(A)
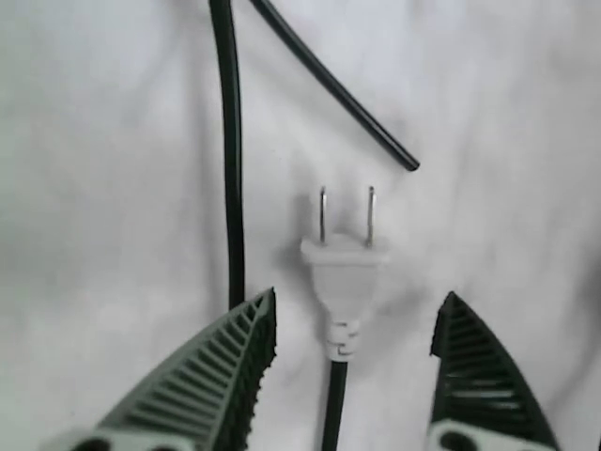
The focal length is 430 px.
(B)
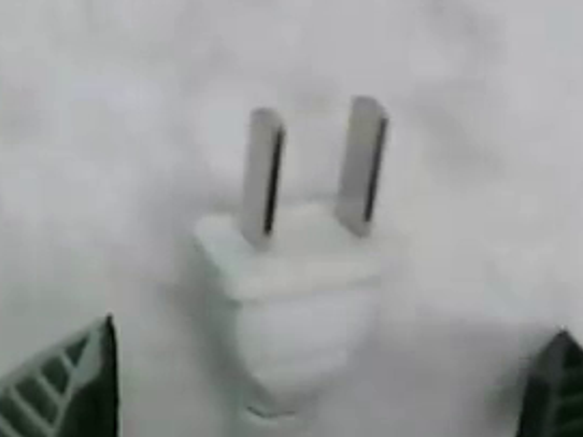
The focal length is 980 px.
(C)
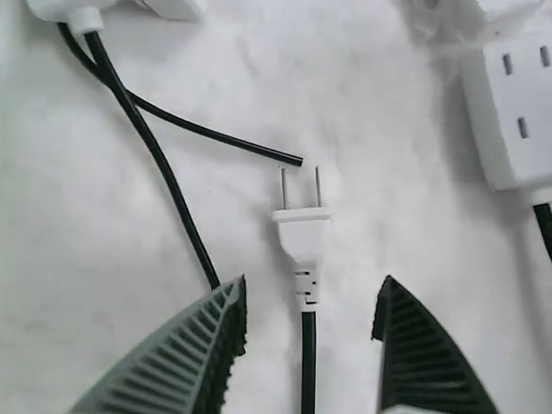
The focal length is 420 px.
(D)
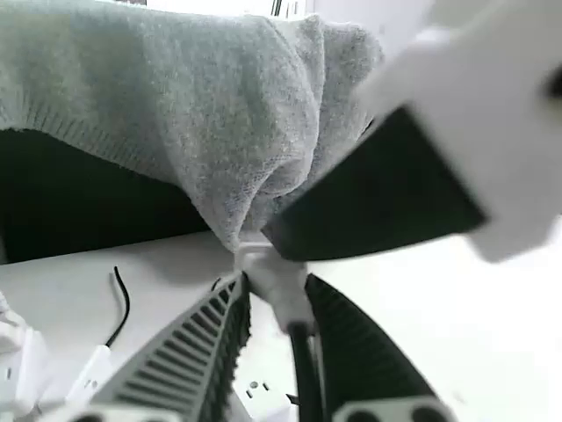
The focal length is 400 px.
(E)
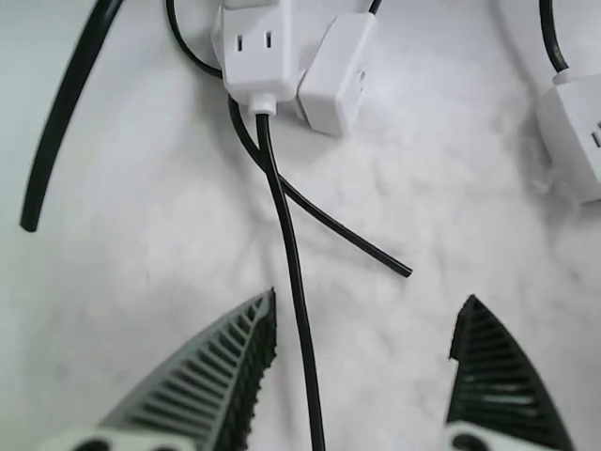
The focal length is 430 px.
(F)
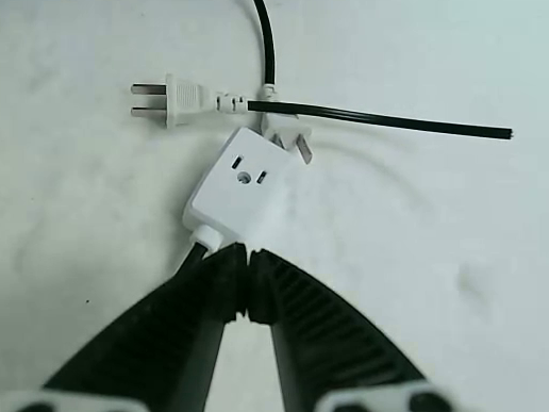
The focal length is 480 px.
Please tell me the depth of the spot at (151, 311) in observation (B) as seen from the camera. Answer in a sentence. Looking through the camera, the spot at (151, 311) in observation (B) is about 0.138 meters away.
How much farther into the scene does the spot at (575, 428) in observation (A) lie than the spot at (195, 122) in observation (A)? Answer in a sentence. The additional distance from the camera to the spot at (575, 428) in observation (A), beyond the spot at (195, 122) in observation (A), is 0.034 meters.
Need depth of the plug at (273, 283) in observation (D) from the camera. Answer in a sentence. From the look of it, the plug at (273, 283) in observation (D) is 0.124 meters from the camera.
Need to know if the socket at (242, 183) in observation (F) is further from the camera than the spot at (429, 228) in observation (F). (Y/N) N
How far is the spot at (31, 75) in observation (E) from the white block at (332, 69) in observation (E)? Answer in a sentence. The distance from the spot at (31, 75) in observation (E) to the white block at (332, 69) in observation (E) is 0.146 meters.
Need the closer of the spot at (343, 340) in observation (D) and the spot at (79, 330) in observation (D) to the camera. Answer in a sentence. From the camera's viewpoint, the closer of the spot at (343, 340) in observation (D) and the spot at (79, 330) in observation (D) is the spot at (343, 340) in observation (D).
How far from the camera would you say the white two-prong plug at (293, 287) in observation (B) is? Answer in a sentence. In camera coordinates, the white two-prong plug at (293, 287) in observation (B) has a depth of 0.124 meters.
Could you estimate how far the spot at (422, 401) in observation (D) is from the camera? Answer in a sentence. Seen from the camera, the spot at (422, 401) in observation (D) lies at a depth of 0.077 meters.
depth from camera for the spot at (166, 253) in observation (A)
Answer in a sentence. The camera sees the spot at (166, 253) in observation (A) at a depth of 0.136 meters.
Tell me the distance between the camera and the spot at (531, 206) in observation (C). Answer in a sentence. From where the picture was taken, the spot at (531, 206) in observation (C) is about 0.151 meters away.
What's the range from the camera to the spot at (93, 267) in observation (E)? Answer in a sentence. The camera sees the spot at (93, 267) in observation (E) at a depth of 0.179 meters.
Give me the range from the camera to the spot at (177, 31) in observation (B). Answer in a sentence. The spot at (177, 31) in observation (B) lies at roughly 0.125 meters from the camera.
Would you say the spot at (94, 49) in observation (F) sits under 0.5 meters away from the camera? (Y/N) Y
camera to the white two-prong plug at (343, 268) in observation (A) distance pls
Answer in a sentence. Along the camera's viewing axis, the white two-prong plug at (343, 268) in observation (A) is 0.133 meters out.
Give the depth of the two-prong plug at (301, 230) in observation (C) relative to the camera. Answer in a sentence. The distance from the camera to the two-prong plug at (301, 230) in observation (C) is 0.154 meters.
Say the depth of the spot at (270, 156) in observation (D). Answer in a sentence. The range from the camera to the spot at (270, 156) in observation (D) is 0.363 meters.
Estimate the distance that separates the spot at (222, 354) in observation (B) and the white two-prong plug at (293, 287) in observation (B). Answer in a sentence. The Euclidean distance from the spot at (222, 354) in observation (B) to the white two-prong plug at (293, 287) in observation (B) measures 0.017 meters.
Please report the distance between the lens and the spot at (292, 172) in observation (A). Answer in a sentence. Along the camera's viewing axis, the spot at (292, 172) in observation (A) is 0.127 meters out.
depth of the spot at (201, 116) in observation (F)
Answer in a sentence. In camera coordinates, the spot at (201, 116) in observation (F) has a depth of 0.238 meters.
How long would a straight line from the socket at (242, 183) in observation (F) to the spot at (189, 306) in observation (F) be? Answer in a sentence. The distance separating the socket at (242, 183) in observation (F) and the spot at (189, 306) in observation (F) is roughly 0.112 meters.
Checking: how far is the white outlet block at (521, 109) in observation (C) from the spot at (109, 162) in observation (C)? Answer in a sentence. The real-world distance between the white outlet block at (521, 109) in observation (C) and the spot at (109, 162) in observation (C) is approximately 0.146 meters.
